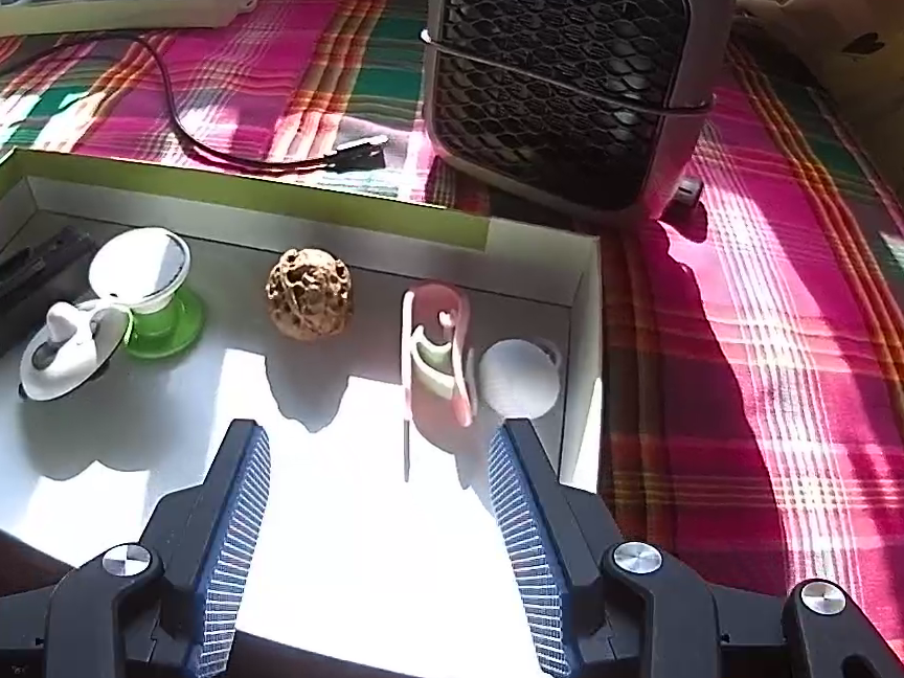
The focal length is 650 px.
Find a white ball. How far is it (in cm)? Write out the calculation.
Position in the image: (518, 376)
Edge pixels: (477, 378), (561, 378)
Size in the image = 561 - 477 = 84 px
Physical size ≈ 2.5 cm
Depth = focal length · physical size / size in the image = 650 · 2.5 / 84 = 19.3 cm
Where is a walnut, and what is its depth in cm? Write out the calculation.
Position in the image: (309, 295)
Edge pixels: (306, 248), (311, 341)
Size in the image = √((311 - 306)² + (341 - 248)²) = 93 px
Physical size ≈ 3.0 cm
Depth = focal length · physical size / size in the image = 650 · 3.0 / 93 = 21.0 cm
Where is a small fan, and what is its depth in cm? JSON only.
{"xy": [573, 44], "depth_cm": 21.0}
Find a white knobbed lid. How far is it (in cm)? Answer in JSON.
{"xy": [71, 353], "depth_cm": 18.4}
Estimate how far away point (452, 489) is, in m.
0.18
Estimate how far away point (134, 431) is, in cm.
19.0
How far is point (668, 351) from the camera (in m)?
0.21
